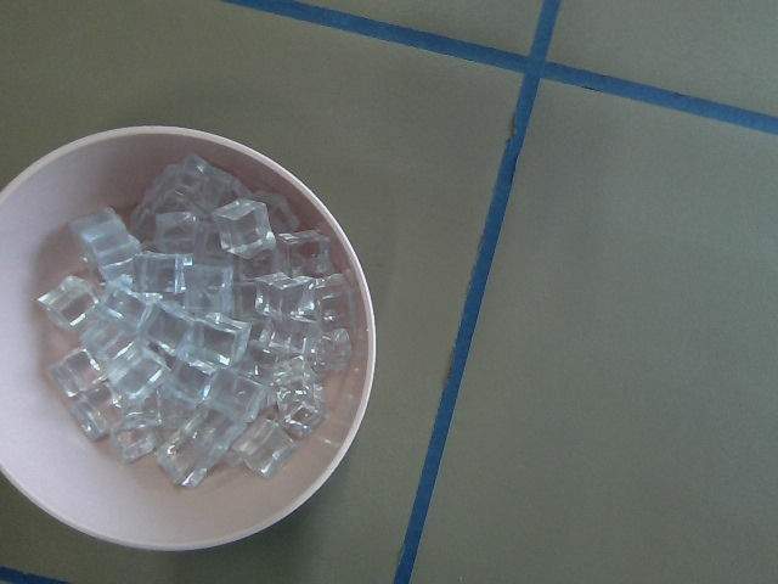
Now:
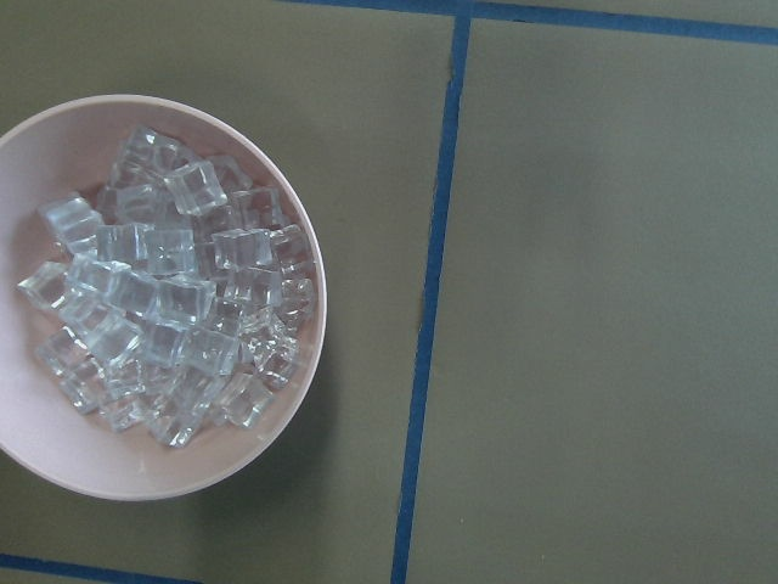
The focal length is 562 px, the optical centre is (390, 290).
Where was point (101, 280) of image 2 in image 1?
[130, 309]
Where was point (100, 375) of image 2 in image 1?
[114, 402]
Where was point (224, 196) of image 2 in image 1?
[271, 236]
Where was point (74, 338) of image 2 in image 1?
[90, 360]
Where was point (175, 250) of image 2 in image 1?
[214, 288]
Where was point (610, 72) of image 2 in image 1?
[671, 153]
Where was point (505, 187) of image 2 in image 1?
[550, 255]
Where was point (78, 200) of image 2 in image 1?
[114, 220]
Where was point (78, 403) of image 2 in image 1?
[87, 428]
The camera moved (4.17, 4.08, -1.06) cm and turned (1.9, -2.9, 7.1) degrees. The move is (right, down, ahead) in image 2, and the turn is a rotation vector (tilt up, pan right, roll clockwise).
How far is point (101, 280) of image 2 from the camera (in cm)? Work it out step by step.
In image 1: (130, 309)
Lens distortion: small
Without the rotation = (130, 309) rotated by (-1.9, 2.9, -7.1) degrees = (168, 357)
Shift in y = 357 - 280 = 77 px
Pixels from centre = 357 - 290 = 67 px
Depth = (focal length * move down - pixels from centre * move ahead) / shift = (562 * 4.08 - 67 * (-1.06)) / 77 = (2292.96 - (-71.02)) / 77 = 2363.98 / 77 = 30.7 cm
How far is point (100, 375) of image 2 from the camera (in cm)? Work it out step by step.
In image 1: (114, 402)
Lens distortion: small
Without the rotation = (114, 402) rotated by (-1.9, 2.9, -7.1) degrees = (163, 450)
Shift in y = 450 - 375 = 75 px
Pixels from centre = 450 - 290 = 160 px
Depth = (focal length * move down - pixels from centre * move ahead) / shift = (562 * 4.08 - 160 * (-1.06)) / 75 = (2292.96 - (-169.6)) / 75 = 2462.56 / 75 = 32.8 cm
